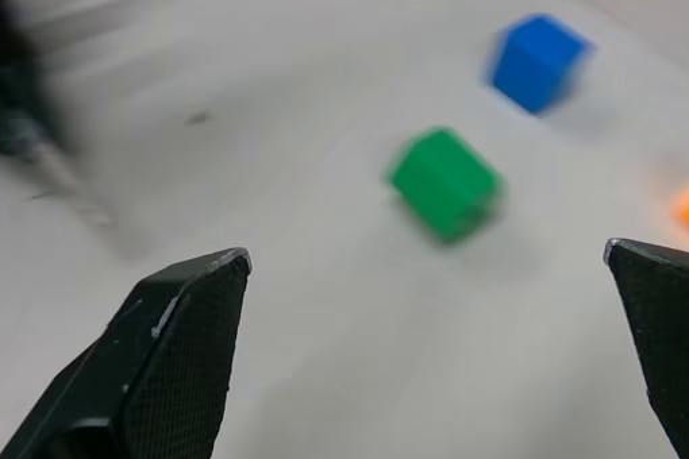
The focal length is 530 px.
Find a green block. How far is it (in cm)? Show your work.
Pixel: (446, 182)
Edges: (417, 212), (475, 154)
Size in the image = sqrt((475 - 417)^2 + (212 - 154)^2) = 82 px
Actual size: about 2.9 cm
Distance = focal length * actual size / size in the image = 530 * 2.9 / 82 = 18.7 cm
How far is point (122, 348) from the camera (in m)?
0.063
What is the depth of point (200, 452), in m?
0.076
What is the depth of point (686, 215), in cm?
21.0
